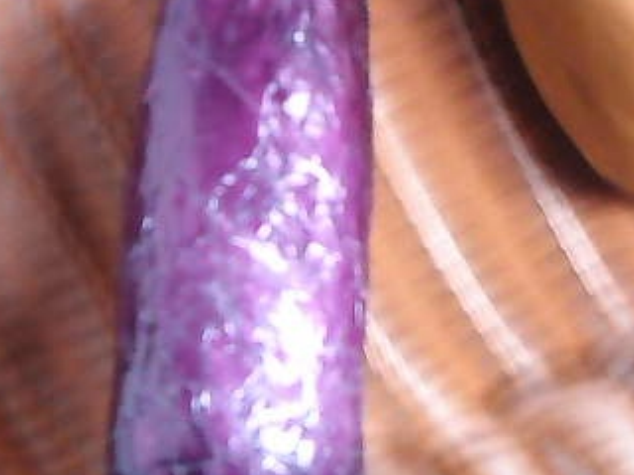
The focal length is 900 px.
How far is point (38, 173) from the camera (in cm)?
17.4
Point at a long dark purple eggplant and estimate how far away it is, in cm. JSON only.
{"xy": [258, 379], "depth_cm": 8.8}
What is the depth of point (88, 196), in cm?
17.4
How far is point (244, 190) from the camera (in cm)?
9.0
